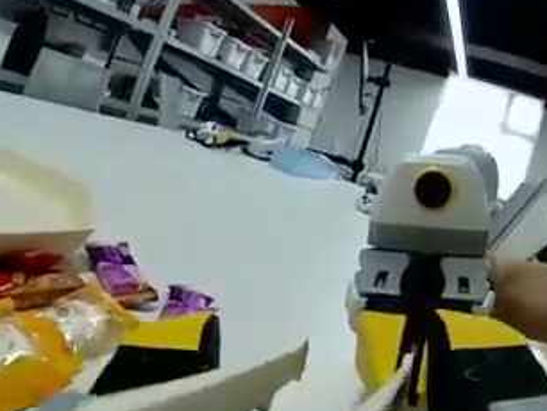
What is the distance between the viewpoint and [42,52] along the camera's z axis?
1637 millimetres

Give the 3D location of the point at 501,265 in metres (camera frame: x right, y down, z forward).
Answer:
(0.184, 0.055, 0.267)

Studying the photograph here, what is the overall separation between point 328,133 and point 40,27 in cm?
406.9

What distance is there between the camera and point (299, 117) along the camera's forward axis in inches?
189.42

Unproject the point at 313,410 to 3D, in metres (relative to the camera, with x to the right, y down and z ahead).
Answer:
(0.021, 0.132, 0.215)

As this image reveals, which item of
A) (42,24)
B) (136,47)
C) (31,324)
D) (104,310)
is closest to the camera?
(31,324)

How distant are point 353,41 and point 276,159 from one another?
468.7 centimetres

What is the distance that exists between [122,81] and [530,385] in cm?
309.8

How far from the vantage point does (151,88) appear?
2.72 m

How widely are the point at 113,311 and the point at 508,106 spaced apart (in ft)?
19.23

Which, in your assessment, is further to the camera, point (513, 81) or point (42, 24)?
point (513, 81)

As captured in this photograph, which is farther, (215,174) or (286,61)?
(286,61)

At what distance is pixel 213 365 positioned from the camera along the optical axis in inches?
3.48

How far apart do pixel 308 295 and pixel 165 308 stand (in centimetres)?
17.9

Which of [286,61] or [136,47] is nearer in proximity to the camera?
[136,47]

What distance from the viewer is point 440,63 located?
16.370 feet

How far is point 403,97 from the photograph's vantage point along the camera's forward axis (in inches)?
212.85

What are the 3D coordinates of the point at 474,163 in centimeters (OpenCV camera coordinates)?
(12.7, -2.4, 21.5)

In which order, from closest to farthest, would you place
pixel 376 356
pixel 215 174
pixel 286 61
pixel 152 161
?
1. pixel 376 356
2. pixel 152 161
3. pixel 215 174
4. pixel 286 61

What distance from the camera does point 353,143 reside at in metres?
5.11

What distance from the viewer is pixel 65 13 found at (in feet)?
7.31

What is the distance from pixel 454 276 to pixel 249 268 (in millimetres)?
257

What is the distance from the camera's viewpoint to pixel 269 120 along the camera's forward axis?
411.2 centimetres
